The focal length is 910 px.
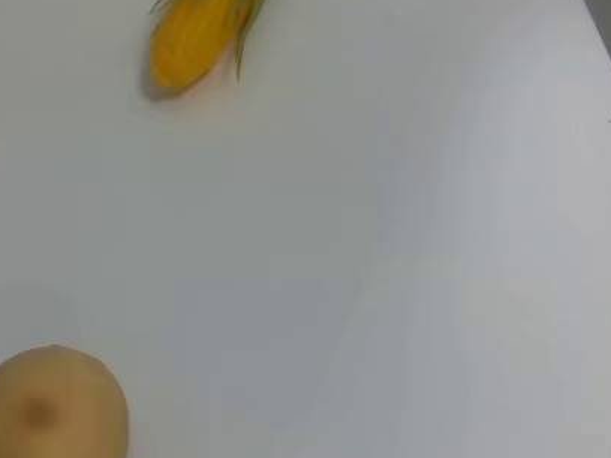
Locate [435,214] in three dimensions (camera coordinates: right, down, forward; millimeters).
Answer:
(67, -7, 478)

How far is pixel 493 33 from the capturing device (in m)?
0.568

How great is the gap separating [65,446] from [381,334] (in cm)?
15.9

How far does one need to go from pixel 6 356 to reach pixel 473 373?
214mm

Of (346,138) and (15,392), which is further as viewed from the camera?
(346,138)

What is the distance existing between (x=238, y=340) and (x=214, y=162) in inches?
4.47

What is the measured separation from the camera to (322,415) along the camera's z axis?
403 millimetres

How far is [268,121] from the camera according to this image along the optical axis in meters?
0.515

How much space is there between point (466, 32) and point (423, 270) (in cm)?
18.5

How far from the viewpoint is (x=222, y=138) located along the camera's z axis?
506 millimetres

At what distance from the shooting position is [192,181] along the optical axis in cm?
48.5

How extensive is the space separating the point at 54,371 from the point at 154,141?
179 millimetres

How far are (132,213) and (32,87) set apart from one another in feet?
0.374

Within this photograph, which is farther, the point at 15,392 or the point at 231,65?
the point at 231,65

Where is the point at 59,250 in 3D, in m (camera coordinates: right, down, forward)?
(-0.123, 0.011, 0.453)

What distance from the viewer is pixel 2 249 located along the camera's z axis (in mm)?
452

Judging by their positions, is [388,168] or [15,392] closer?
[15,392]

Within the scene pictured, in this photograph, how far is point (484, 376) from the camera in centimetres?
41.9

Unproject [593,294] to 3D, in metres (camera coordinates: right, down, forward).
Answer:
(0.140, 0.032, 0.450)

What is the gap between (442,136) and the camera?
20.17 inches

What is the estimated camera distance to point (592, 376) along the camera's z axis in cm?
42.1
